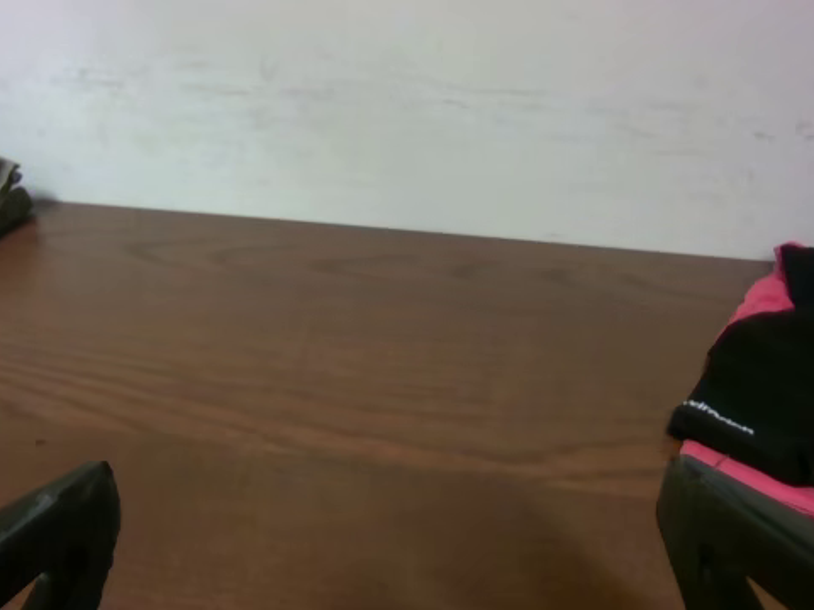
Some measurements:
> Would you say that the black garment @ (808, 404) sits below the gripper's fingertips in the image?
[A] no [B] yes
A
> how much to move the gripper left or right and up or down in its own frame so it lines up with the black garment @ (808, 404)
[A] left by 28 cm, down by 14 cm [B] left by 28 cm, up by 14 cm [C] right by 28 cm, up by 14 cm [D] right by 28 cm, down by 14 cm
D
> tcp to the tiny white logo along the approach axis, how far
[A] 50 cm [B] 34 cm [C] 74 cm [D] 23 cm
D
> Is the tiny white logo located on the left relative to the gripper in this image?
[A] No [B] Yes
A
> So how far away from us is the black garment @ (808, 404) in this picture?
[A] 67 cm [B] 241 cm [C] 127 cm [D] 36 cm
D
